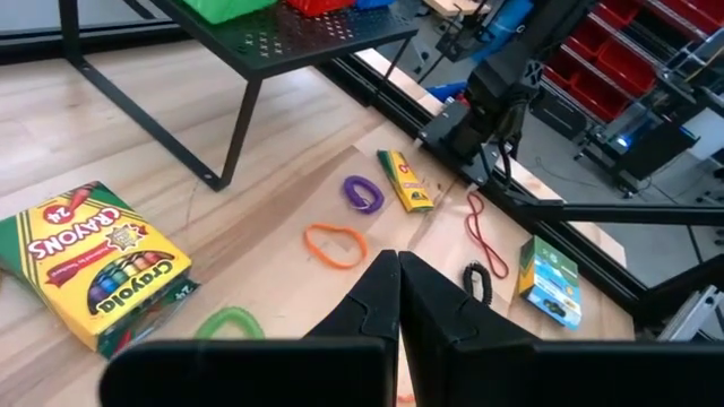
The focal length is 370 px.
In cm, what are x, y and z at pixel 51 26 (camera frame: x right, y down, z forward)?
(-30.7, -17.7, 35.6)

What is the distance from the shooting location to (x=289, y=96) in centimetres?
49.8

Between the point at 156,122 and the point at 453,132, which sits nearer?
the point at 156,122

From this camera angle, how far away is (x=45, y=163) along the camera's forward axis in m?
0.287

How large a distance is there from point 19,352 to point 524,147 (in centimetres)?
315.0

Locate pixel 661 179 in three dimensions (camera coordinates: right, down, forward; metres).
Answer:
(2.812, -0.263, 3.439)

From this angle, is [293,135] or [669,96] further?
[669,96]

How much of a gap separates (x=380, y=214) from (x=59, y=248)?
29.1 centimetres

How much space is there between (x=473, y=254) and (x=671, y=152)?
3730mm

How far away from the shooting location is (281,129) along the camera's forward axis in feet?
1.458

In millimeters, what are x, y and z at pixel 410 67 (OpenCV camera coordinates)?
(322, -999, 2612)

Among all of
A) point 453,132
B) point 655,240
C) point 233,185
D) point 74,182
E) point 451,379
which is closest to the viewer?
point 451,379

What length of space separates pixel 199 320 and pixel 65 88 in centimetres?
26.2

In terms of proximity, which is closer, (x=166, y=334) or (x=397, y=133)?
(x=166, y=334)

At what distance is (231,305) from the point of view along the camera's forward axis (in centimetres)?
28.3

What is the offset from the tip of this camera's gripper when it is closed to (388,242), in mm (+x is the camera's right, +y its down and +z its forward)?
(16, 20, 294)

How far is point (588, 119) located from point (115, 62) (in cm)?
390.2

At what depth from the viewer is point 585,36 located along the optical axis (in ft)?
10.919

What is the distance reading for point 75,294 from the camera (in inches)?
8.57

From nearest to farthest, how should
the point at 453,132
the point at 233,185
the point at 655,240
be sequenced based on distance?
the point at 233,185
the point at 453,132
the point at 655,240

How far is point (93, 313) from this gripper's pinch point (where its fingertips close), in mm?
207

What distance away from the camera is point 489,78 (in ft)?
1.569

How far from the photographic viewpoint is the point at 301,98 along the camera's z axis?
0.507 m

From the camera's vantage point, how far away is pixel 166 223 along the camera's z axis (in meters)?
0.302

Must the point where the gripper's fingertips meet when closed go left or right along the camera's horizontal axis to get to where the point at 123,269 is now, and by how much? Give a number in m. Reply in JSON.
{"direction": "left", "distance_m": 0.169}

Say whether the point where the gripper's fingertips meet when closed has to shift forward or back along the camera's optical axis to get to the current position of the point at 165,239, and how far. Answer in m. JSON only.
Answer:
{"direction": "forward", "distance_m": 0.155}

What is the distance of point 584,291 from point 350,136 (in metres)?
0.402
